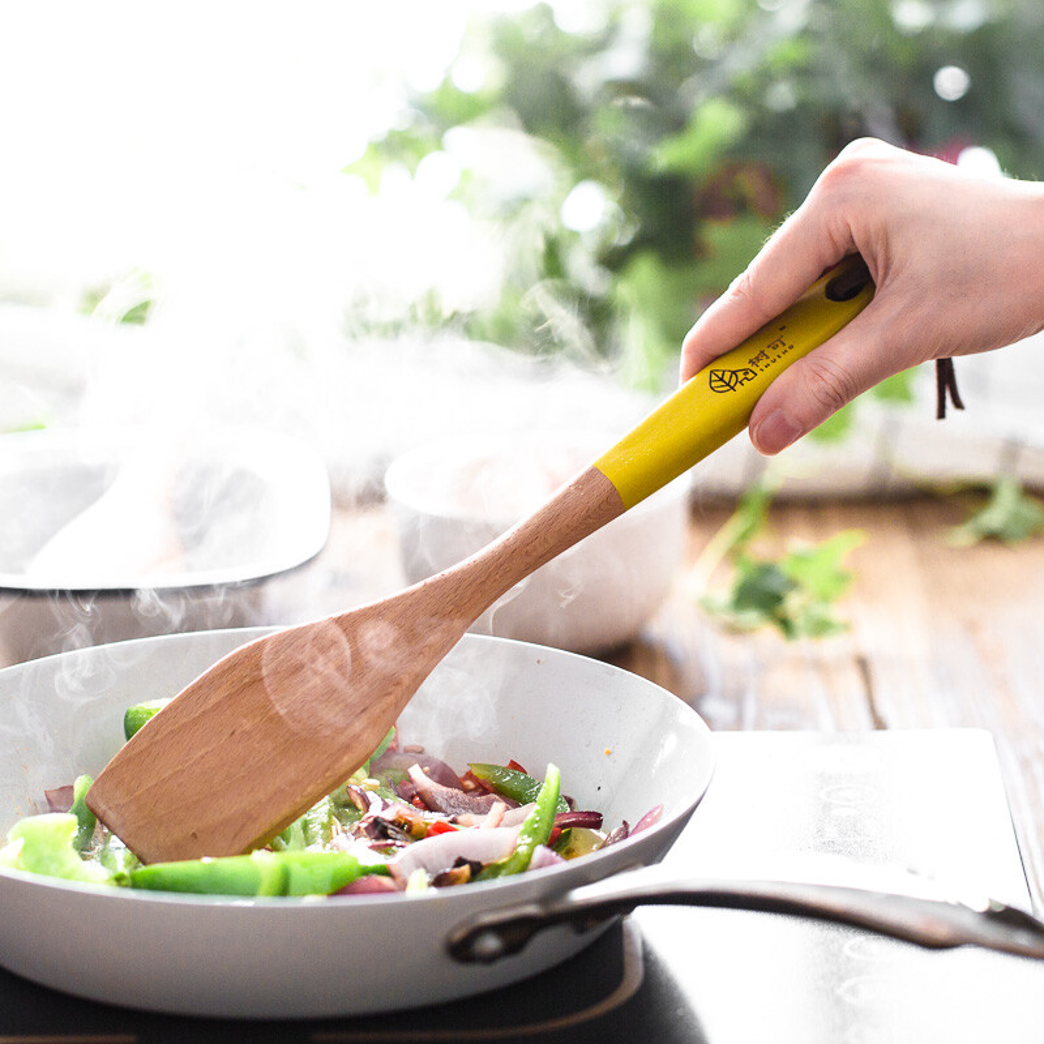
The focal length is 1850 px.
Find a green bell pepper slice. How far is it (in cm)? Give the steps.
Location: (252, 875)
Endpoints: (116, 880), (385, 869)
Apparent size = √((385 - 116)² + (880 - 869)²) = 269 px
True size ≈ 7.5 cm
Depth = focal length × true size / apparent size = 1850 × 7.5 / 269 = 51.6 cm
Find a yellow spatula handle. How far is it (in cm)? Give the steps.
Location: (732, 388)
Endpoints: (617, 487), (865, 270)
Apparent size = √((865 - 617)² + (487 - 270)²) = 330 px
True size ≈ 10.7 cm
Depth = focal length × true size / apparent size = 1850 × 10.7 / 330 = 60.0 cm
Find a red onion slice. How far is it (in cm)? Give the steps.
Location: (454, 850)
Endpoints: (388, 865), (517, 835)
Apparent size = √((517 - 388)² + (865 - 835)²) = 132 px
True size ≈ 4.0 cm
Depth = focal length × true size / apparent size = 1850 × 4.0 / 132 = 56.1 cm
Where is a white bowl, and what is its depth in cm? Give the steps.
Location: (503, 496)
Endpoints: (388, 470), (664, 593)
Apparent size = √((664 - 388)² + (593 - 470)²) = 302 px
True size ≈ 12.9 cm
Depth = focal length × true size / apparent size = 1850 × 12.9 / 302 = 79.0 cm
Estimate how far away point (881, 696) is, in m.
0.807
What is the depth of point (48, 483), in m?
0.811
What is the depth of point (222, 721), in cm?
59.1
